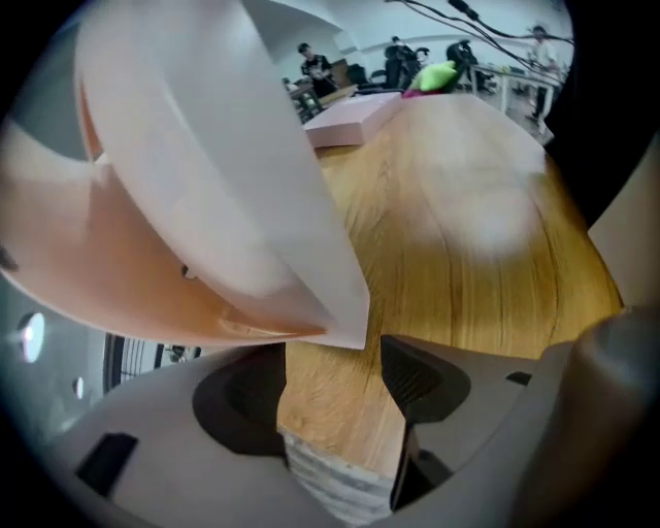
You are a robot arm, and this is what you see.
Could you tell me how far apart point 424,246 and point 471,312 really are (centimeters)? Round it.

8 cm

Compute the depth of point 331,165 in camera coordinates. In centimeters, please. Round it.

33 cm

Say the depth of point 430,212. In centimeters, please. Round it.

17 cm

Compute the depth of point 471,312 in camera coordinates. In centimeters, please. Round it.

11 cm

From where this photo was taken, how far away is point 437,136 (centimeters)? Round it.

23 cm

